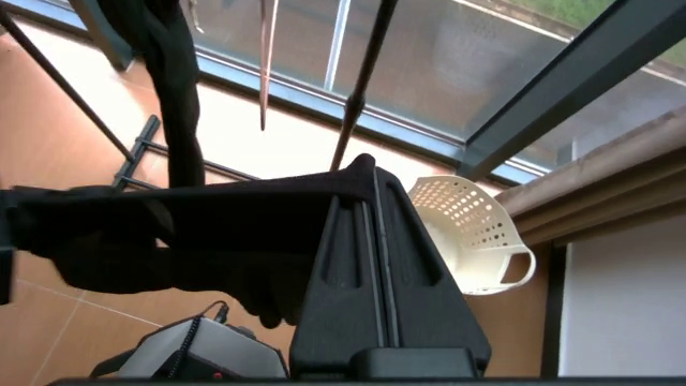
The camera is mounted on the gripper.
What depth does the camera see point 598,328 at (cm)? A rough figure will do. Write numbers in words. One hundred fifteen centimetres.
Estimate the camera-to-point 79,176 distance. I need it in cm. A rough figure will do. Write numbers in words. One hundred twenty-six centimetres.
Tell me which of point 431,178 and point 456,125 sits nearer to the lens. Point 431,178.
